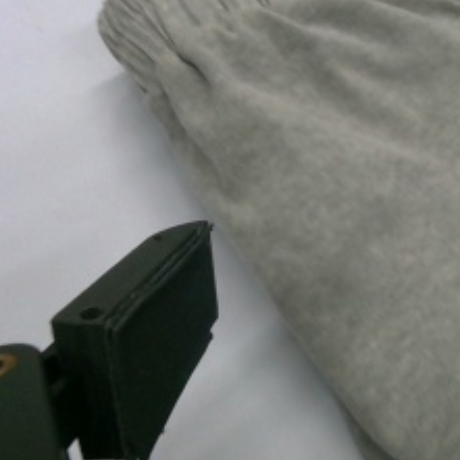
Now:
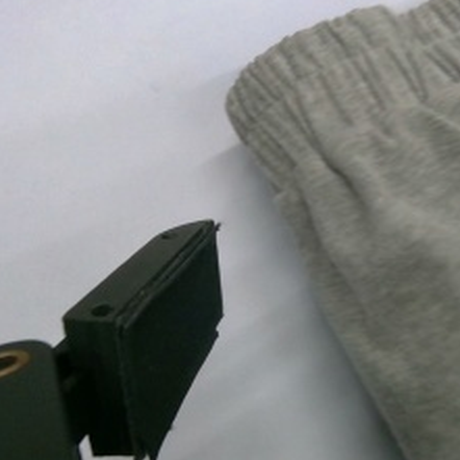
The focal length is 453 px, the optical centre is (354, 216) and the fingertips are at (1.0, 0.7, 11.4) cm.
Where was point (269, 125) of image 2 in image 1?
[133, 36]
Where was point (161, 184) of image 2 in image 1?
[49, 109]
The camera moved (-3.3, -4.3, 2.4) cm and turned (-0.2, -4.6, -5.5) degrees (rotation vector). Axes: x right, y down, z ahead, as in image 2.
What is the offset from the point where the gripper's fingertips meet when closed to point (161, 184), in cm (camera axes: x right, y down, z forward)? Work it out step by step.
Match in image 1: (49, 109)
Lens distortion: small
Without the rotation = (49, 109) rotated by (0.2, 4.6, 5.5) degrees = (110, 87)
Shift in y = 87 - 184 = -97 px
Pixels from centre = 87 - 216 = -129 px
Depth = (focal length * move down - pixels from centre * move ahead) / shift = (453 * (-4.3) - (-129) * 2.4) / (-97) = (-1947.9 - (-309.6)) / (-97) = -1638.3 / (-97) = 16.9 cm
Right of the camera = (x - centre x) * depth / focal length = (161 - 354) * 16.9 / 453 = -7.2 cm
Down from the camera = (y - centre y) * depth / focal length = (184 - 216) * 16.9 / 453 = -1.2 cm
From the fingertips = (right, down, depth) - fingertips = (-7.2, -1.2, 16.9) - (1.0, 0.7, 11.4) = (-8.2, -1.9, 5.5) cm
Between the fingers? no
